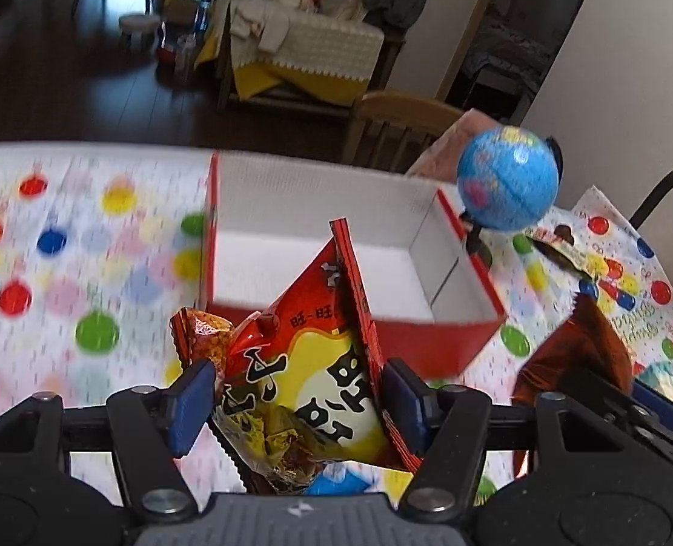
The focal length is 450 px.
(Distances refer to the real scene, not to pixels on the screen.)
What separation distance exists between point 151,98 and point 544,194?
2087 millimetres

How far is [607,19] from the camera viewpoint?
35.64 inches

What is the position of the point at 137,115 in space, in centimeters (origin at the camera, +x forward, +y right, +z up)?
(190.5, -93.3, 74.7)

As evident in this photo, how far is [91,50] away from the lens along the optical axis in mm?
2227

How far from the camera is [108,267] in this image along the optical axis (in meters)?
0.446

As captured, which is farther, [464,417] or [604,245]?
[604,245]

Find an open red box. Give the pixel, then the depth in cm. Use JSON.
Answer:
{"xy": [440, 345], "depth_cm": 41.1}

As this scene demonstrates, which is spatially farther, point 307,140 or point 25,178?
point 307,140

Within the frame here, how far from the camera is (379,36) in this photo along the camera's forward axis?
72.23 inches

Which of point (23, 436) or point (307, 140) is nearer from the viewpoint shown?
point (23, 436)

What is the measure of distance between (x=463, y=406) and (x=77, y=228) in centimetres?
50.0

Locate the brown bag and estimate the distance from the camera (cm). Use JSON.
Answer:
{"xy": [575, 345], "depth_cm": 18.0}

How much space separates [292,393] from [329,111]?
216.8cm

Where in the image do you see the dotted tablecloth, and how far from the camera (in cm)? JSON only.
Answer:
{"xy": [0, 292], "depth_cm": 37.5}

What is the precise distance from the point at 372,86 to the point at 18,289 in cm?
200.4

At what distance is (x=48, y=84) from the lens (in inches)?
74.19

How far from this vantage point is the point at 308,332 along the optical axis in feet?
0.455

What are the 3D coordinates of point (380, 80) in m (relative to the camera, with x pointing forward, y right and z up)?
(2.048, 0.223, 0.927)

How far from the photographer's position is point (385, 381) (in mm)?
125

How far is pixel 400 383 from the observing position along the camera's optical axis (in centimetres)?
11.6
